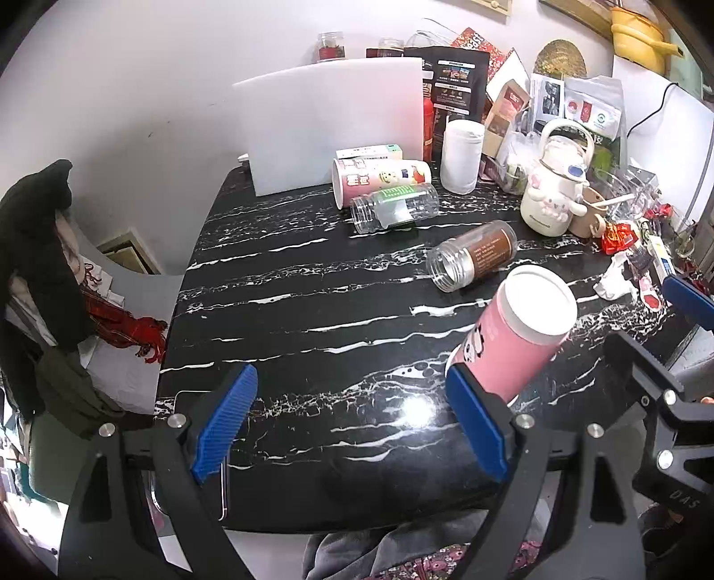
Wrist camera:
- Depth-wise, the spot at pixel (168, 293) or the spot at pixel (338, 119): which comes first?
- The spot at pixel (338, 119)
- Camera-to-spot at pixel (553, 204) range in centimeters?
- 32.0 centimeters
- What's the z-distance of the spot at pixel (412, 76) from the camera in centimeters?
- 38.2 centimeters
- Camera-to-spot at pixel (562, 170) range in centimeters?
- 29.2 centimeters
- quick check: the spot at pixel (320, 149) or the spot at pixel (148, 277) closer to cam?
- The spot at pixel (320, 149)
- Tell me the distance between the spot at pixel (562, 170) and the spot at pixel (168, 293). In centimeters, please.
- 109.1 centimeters
